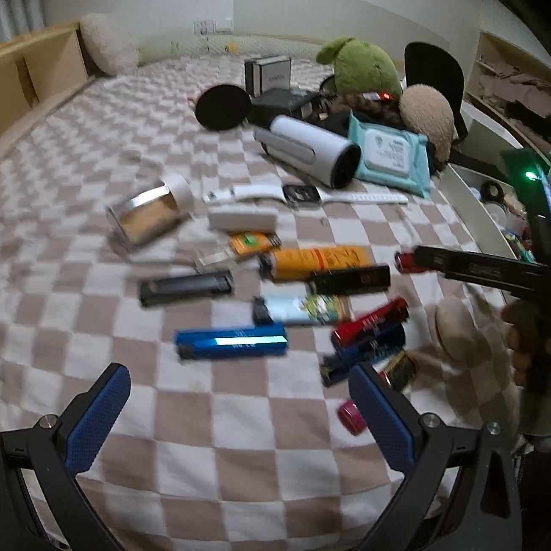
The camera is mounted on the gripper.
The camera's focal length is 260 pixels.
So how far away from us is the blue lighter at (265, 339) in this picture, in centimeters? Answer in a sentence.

The estimated depth of the blue lighter at (265, 339) from the camera is 18.2 cm.

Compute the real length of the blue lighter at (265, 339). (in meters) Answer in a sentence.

Taking its longest dimension, the blue lighter at (265, 339) measures about 0.080 m.

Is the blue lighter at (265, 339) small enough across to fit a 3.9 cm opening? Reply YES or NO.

YES.

